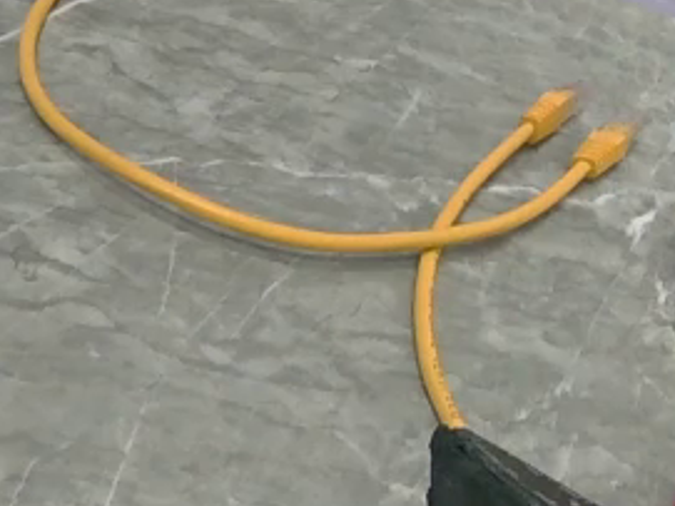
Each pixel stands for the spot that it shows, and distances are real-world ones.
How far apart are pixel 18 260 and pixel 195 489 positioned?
0.297ft

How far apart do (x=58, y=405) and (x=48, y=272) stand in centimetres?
4.7

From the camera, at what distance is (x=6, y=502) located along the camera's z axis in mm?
234

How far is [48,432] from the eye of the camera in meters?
0.251

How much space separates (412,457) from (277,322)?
0.187ft

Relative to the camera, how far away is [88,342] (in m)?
0.274

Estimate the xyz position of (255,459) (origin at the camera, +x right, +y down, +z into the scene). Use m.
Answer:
(-0.023, 0.057, 0.265)

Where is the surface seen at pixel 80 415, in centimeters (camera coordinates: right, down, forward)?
(-7.0, 4.4, 25.7)

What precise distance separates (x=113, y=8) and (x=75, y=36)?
0.080 feet

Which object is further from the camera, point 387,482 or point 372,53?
point 372,53

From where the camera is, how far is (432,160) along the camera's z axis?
1.216 ft

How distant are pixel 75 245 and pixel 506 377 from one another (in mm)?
140

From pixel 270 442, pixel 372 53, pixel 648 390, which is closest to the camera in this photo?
pixel 270 442

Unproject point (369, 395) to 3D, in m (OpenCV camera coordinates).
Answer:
(0.009, 0.042, 0.291)

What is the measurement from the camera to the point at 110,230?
304 mm

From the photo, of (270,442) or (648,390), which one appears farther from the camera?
(648,390)

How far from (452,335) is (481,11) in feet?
0.611

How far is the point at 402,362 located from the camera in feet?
0.996

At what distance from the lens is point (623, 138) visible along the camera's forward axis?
0.395m

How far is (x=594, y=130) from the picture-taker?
41.1 centimetres

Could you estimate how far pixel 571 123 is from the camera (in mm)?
411

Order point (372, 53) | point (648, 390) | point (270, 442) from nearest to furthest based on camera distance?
1. point (270, 442)
2. point (648, 390)
3. point (372, 53)
